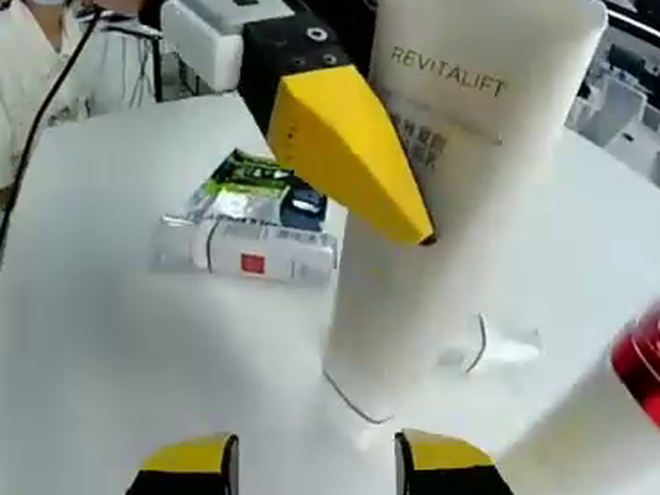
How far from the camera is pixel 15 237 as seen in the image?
25.2 centimetres

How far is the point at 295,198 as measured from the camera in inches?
13.05

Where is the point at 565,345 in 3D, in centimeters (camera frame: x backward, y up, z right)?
(-23.4, -6.9, 17.4)

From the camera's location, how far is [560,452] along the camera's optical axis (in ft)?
0.259

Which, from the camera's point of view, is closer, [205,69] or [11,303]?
[205,69]

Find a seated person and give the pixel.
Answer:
(18,90)

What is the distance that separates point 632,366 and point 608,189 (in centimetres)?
65.4

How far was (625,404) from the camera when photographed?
6.2 centimetres

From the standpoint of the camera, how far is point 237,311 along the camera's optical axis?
226 millimetres

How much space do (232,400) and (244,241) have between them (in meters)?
0.100

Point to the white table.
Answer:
(108, 377)

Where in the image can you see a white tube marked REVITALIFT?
(467, 144)

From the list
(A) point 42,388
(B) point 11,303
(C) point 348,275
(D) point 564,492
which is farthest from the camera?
(B) point 11,303

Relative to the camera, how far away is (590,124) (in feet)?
5.458

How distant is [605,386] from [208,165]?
15.06 inches

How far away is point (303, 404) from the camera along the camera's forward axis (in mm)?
181

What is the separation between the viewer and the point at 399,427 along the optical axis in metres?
0.176

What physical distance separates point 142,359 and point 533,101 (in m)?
0.211

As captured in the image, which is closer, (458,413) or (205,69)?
(205,69)

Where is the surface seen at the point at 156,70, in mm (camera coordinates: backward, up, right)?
(-1495, 832, -788)
